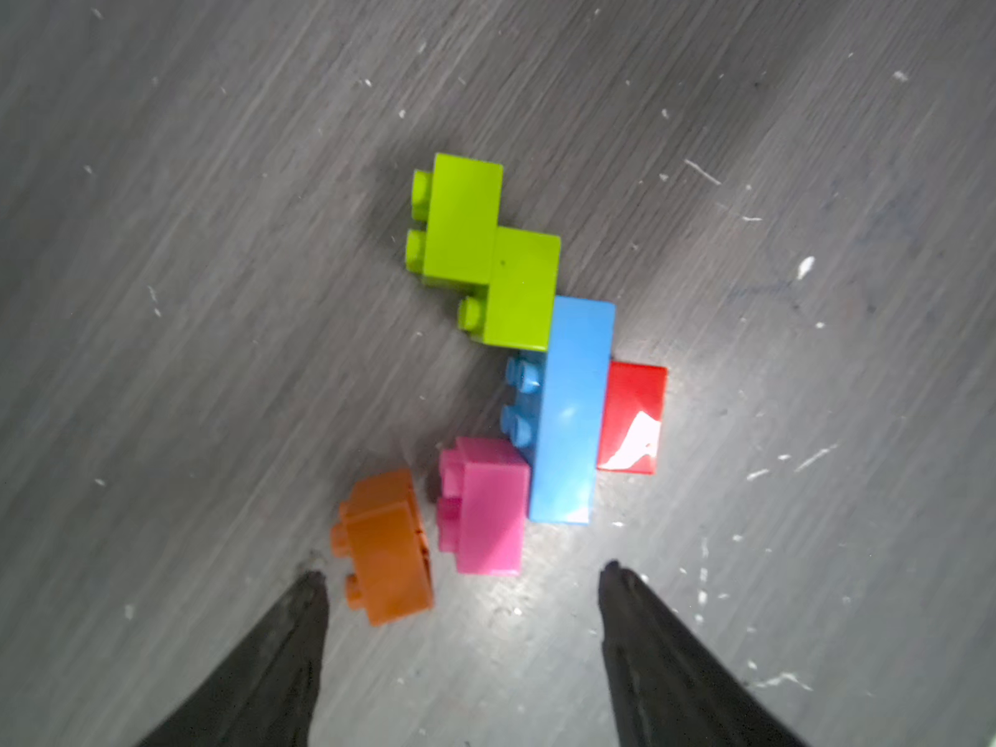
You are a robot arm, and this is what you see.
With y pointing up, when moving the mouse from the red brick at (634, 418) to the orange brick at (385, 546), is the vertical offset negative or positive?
Negative.
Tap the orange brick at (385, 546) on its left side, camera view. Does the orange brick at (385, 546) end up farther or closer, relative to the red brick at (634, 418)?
Closer.
